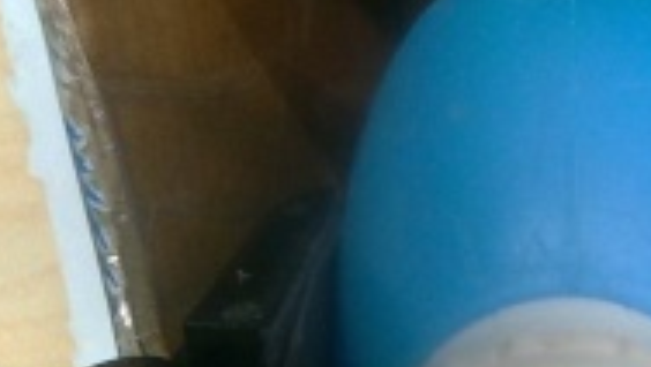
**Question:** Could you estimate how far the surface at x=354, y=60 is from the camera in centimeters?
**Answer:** 17.9 centimeters

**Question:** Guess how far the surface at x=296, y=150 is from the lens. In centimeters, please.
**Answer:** 14.0 centimeters

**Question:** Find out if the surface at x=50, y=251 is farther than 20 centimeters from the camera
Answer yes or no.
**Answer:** yes

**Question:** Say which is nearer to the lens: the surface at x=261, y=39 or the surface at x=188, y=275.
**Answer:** the surface at x=188, y=275

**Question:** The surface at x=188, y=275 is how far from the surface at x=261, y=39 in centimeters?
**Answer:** 5.9 centimeters

